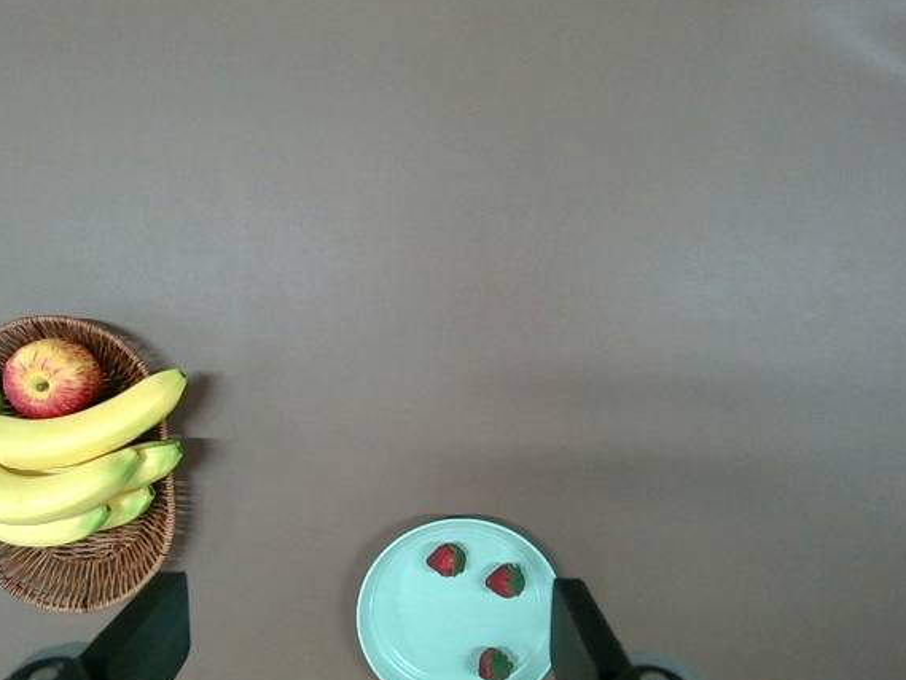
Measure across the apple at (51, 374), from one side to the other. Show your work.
Real size ≈ 6.7 cm
Edge pixels: (41, 339), (62, 414)
Size in the image = sqrt((62 - 41)^2 + (414 - 339)^2) = 78 px
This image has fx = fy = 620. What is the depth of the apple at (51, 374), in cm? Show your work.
Distance from the camera = focal length * real size / size in the image = 620 * 6.7 / 78 = 53.3 cm
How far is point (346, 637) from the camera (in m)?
0.618
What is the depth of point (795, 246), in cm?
57.2
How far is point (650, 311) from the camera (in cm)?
58.1
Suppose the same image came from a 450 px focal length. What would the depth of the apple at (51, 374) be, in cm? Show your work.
Distance from the camera = focal length * real size / size in the image = 450 * 6.7 / 78 = 38.7 cm
